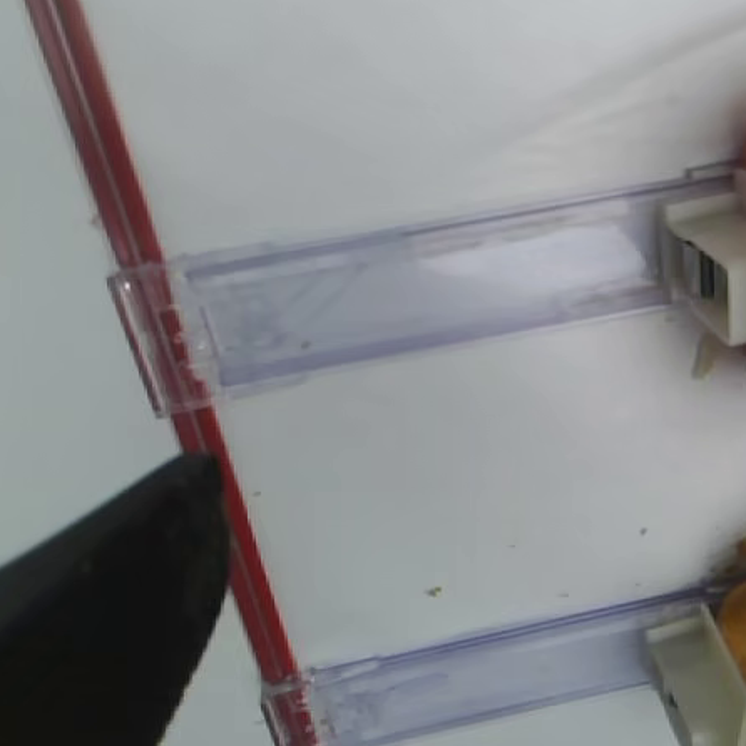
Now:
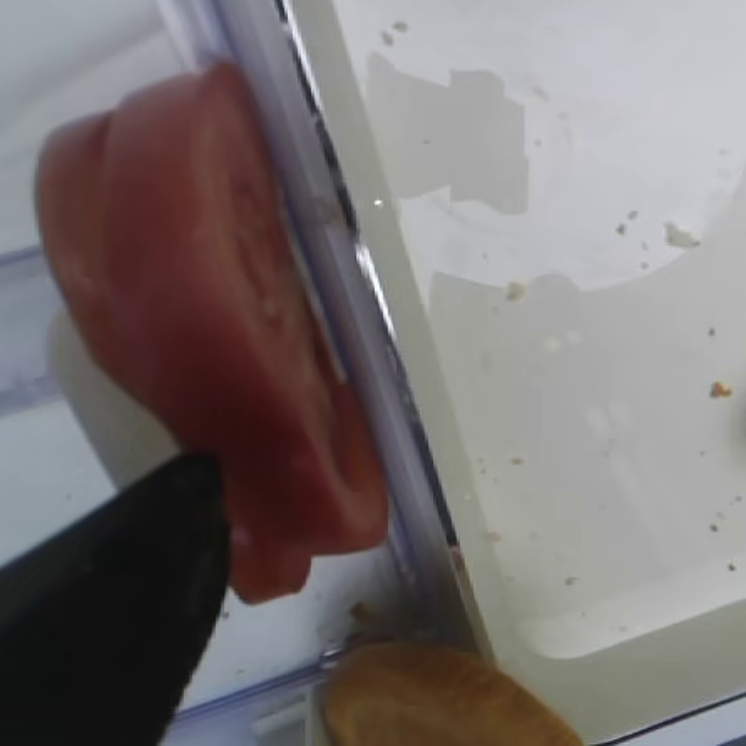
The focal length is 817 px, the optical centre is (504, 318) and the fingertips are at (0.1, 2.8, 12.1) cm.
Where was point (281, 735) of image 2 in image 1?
[675, 643]
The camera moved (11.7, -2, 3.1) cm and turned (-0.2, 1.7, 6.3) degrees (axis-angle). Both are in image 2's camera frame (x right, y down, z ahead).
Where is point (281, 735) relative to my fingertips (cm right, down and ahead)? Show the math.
In image 1: (675, 643)
Lens distortion: small
Corrected for the turn = (675, 643) rotated by (0.2, -1.7, -6.3) degrees = (684, 618)
Parallax in x = 684 − 281 = 403 px
Pixels from centre = 684 − 504 = 180 px
Depth = (focal length × move right − pixels from centre × move ahead) / parallax = (817 × 11.7 − 180 × 3.1) / 403 = (9558.9 − 558) / 403 = 9000.9 / 403 = 22.3 cm
Right of the camera ≈ -6.0 cm
Down from the camera ≈ 11.2 cm
Offset = (right, down, depth) − fingertips = (-6.0, 11.2, 22.3) − (0.1, 2.8, 12.1) = (-6.1, 8.4, 10.2) cm
Between the fingers? no
